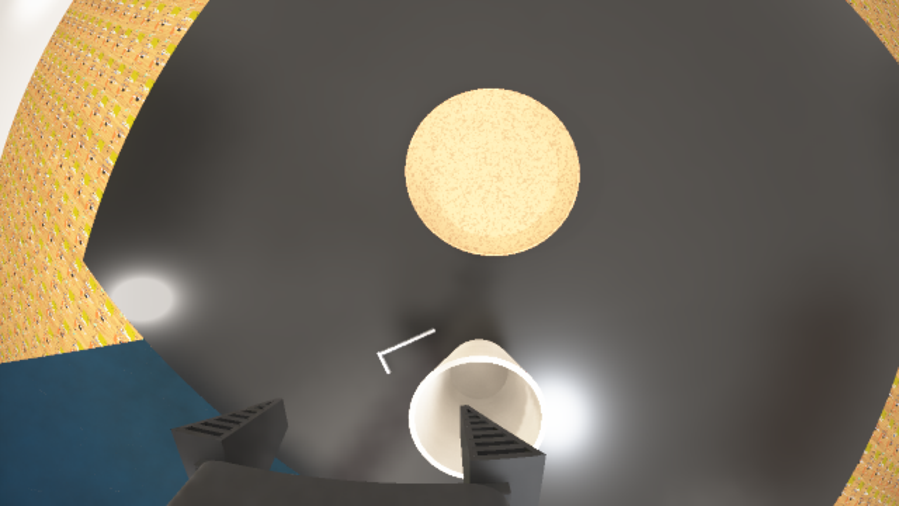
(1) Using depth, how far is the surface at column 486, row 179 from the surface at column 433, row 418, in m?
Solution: 0.184
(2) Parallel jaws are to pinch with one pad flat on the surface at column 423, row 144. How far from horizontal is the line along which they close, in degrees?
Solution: 52
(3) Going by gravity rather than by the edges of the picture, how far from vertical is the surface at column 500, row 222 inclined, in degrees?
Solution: 90
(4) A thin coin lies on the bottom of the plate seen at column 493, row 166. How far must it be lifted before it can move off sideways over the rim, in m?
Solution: 0.012
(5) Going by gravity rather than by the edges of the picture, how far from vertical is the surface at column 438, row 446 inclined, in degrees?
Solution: 6
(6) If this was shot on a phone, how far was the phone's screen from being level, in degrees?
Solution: 5
